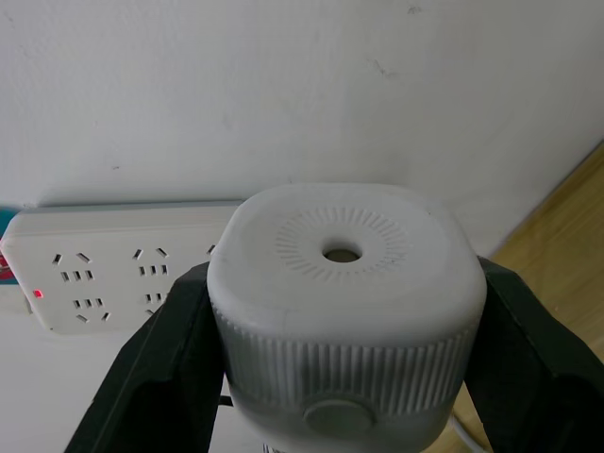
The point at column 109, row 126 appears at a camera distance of 174 mm.
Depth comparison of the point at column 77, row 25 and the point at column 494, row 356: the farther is the point at column 77, row 25.
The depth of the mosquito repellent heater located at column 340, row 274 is 72 mm.
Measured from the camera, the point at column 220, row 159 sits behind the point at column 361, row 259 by 120 mm.
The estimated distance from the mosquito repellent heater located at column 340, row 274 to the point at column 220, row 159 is 143 mm.
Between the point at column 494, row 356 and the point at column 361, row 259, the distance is 31 mm.
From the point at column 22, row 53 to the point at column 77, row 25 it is 28 mm.
